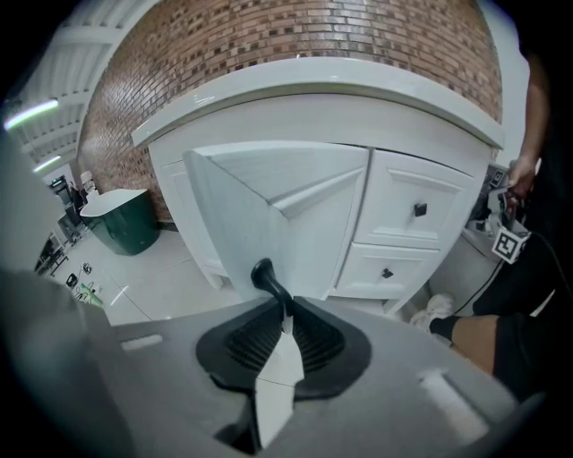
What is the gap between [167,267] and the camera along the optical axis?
2.762 ft

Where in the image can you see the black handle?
(266, 278)

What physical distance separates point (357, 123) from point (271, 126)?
0.520 ft

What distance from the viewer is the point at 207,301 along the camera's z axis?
65.6cm

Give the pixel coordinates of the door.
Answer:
[269, 216]

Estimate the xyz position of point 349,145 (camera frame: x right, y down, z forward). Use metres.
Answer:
(0.115, -0.157, 0.214)

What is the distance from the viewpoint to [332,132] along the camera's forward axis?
0.208 meters

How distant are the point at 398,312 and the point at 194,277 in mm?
1221

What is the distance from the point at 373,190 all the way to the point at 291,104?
0.756 feet

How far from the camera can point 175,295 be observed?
2.185 ft

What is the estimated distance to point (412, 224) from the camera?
0.263 meters

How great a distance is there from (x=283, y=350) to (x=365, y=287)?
0.454 metres

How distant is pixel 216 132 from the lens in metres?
0.246

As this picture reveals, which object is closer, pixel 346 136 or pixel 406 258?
pixel 346 136

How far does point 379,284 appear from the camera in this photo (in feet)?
1.323

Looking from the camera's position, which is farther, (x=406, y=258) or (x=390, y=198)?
(x=406, y=258)

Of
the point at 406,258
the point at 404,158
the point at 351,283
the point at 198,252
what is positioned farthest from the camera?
the point at 198,252

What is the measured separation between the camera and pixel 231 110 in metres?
0.214

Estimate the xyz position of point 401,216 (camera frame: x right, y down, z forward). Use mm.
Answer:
(268, -31, 263)
